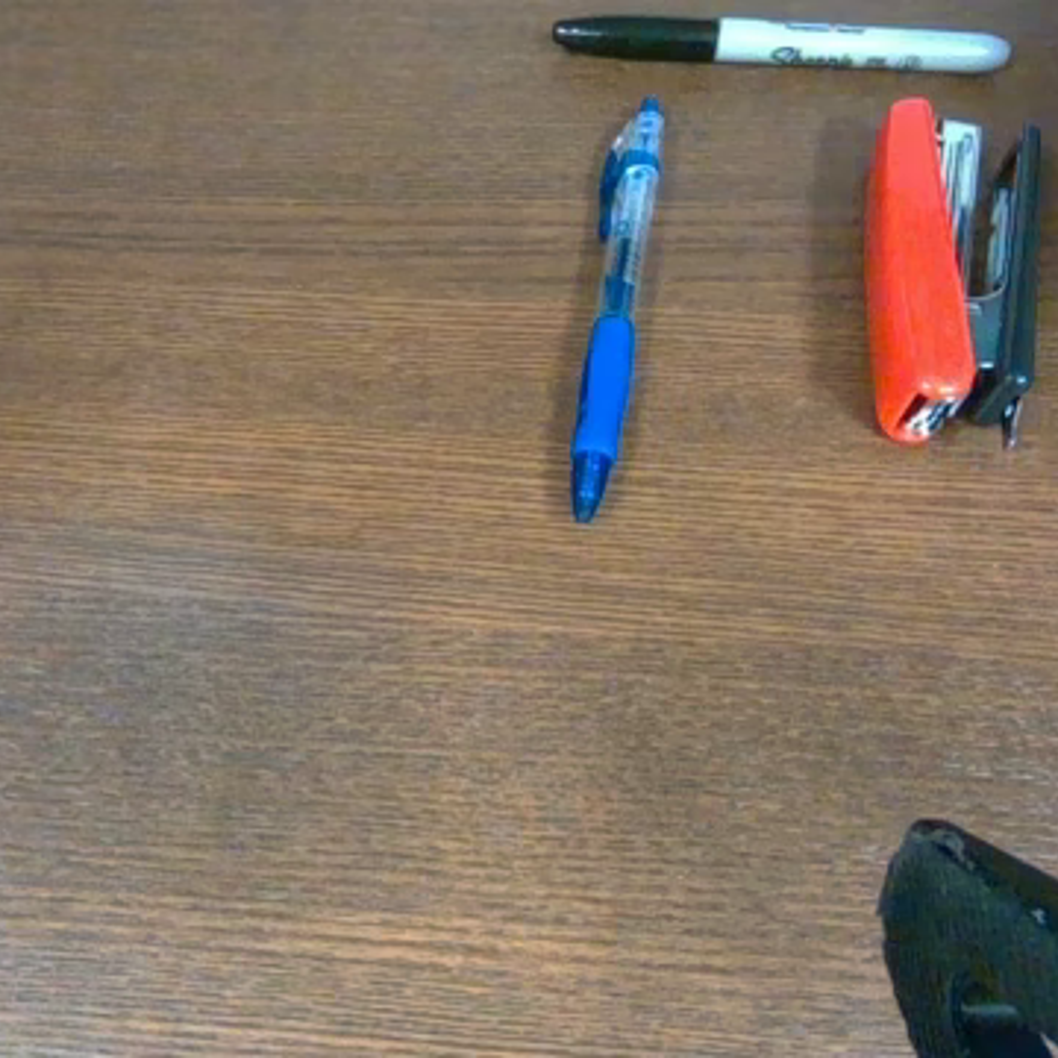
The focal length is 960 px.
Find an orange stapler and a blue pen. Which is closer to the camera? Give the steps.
Orange stapler: pixel (953, 333), depth ≈ 22.1 cm
Blue pen: pixel (627, 180), depth ≈ 26.7 cm
Compare the depths: 22.1 < 26.7
Closer: orange stapler
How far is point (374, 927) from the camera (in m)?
0.189
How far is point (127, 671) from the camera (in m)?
0.217
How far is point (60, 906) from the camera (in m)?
0.194
